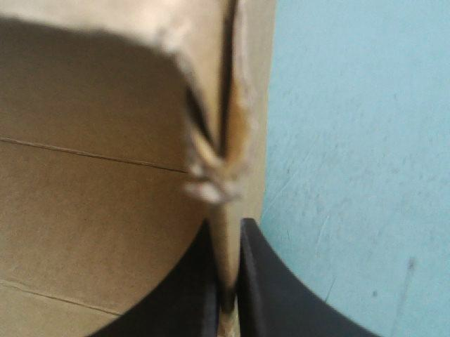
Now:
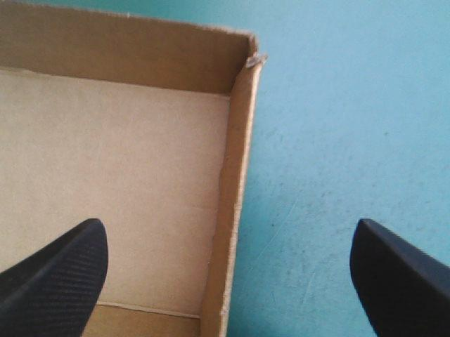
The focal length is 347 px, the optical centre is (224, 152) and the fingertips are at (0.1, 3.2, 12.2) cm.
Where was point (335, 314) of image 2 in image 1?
[350, 254]
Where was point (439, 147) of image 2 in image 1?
[444, 108]
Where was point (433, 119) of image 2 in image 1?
[437, 85]
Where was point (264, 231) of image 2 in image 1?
[279, 176]
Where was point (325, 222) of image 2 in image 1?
[339, 170]
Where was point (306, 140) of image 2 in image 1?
[320, 98]
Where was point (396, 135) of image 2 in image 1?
[404, 96]
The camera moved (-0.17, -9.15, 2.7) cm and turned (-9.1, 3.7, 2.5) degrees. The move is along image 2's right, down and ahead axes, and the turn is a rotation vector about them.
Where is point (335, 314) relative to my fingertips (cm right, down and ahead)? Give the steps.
In image 1: (350, 254)
Lens distortion: small
Without the rotation = (350, 254) rotated by (9.1, -3.7, -2.5) degrees = (325, 190)
Parallax in y = 190 − 314 = -124 px
Pixels from centre = 190 − 152 = 38 px
Depth = (focal length × move down − pixels from centre × move ahead) ÷ parallax = (347 × (-9.15) − 38 × 2.7) ÷ (-124) = (-3175.05 − 102.6) ÷ (-124) = -3277.65 ÷ (-124) = 26.4 cm
Right of the camera = (x − centre x) × depth ÷ focal length = (335 − 224) × 26.4 ÷ 347 = 8.4 cm
Down from the camera = (y − centre y) × depth ÷ focal length = (314 − 152) × 26.4 ÷ 347 = 12.3 cm
Offset = (right, down, depth) − fingertips = (8.4, 12.3, 26.4) − (0.1, 3.2, 12.2) = (8.3, 9.1, 14.2) cm
Would closing now pinch that exact spot? no
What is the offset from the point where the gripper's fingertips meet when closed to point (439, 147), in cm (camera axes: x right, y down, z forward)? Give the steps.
In image 1: (444, 108)
Lens distortion: small
Without the rotation = (444, 108) rotated by (9.1, -3.7, -2.5) degrees = (417, 44)
Parallax in y = 44 − 147 = -103 px
Pixels from centre = 44 − 152 = -108 px
Depth = (focal length × move down − pixels from centre × move ahead) ÷ parallax = (347 × (-9.15) − (-108) × 2.7) ÷ (-103) = (-3175.05 − (-291.6)) ÷ (-103) = -2883.45 ÷ (-103) = 28.0 cm
Right of the camera ≈ 17.1 cm
Down from the camera ≈ -0.3 cm
Offset = (right, down, depth) − fingertips = (17.1, -0.3, 28.0) − (0.1, 3.2, 12.2) = (17.0, -3.5, 15.8) cm
Would closing now pinch that exact spot? no
